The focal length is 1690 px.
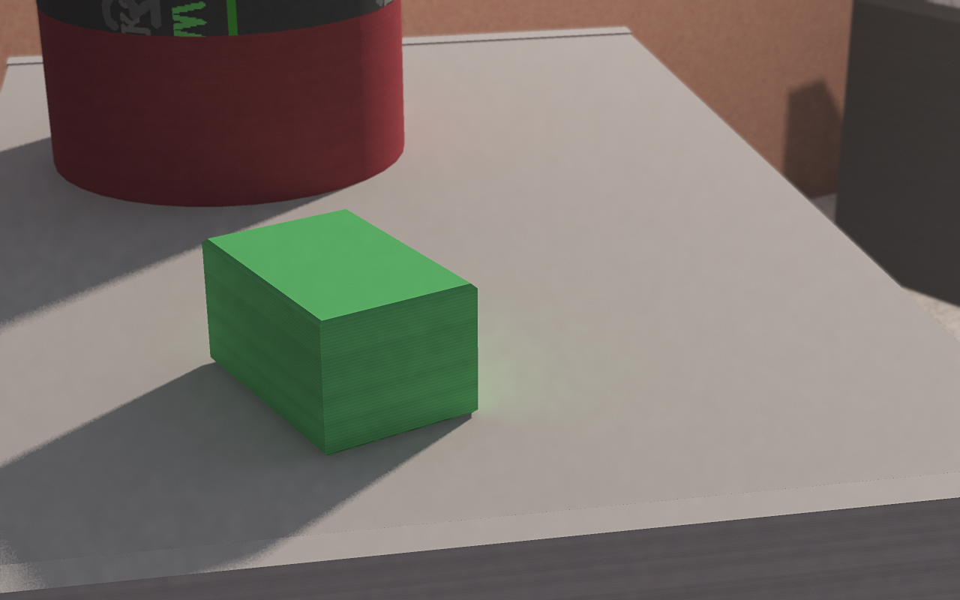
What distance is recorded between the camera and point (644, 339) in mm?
319

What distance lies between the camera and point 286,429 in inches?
11.25

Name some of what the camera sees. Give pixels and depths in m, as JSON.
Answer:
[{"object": "block", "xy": [342, 328], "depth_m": 0.269}]

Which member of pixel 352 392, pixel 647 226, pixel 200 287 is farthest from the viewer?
pixel 647 226

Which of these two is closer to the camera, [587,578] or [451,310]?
[587,578]

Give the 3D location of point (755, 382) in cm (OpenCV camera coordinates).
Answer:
(4.9, 1.5, 30.2)

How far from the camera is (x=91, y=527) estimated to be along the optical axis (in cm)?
25.6

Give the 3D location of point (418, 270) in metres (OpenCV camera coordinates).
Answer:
(-0.010, -0.005, 0.287)

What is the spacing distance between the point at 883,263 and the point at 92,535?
153.10 inches

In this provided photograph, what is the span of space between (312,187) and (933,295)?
368.8 cm

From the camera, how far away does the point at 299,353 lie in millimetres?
276

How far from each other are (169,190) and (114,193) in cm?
1.5

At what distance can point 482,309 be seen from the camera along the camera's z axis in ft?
1.091

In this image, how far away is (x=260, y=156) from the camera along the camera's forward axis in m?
0.385

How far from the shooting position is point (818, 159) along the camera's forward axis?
451.7cm

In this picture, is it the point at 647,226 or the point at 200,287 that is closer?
the point at 200,287

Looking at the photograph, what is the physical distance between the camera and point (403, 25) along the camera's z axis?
145.65 inches

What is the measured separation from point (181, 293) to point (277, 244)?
0.050 m
